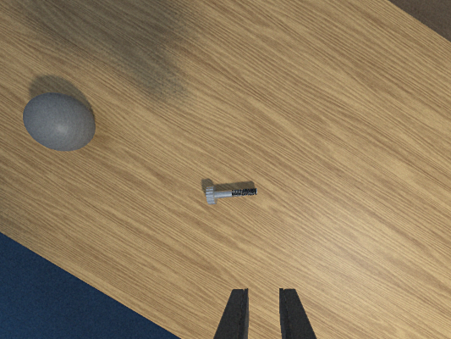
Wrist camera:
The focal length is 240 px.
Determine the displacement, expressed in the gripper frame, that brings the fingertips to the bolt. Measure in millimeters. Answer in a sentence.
Go 58 mm to the left, 22 mm up and 194 mm forward.
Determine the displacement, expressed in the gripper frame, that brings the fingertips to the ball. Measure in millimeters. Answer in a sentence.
Go 219 mm to the left, 105 mm up and 155 mm forward.
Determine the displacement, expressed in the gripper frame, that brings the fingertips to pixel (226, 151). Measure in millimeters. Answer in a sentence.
Go 47 mm to the left, 75 mm up and 209 mm forward.
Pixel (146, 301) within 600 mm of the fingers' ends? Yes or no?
yes
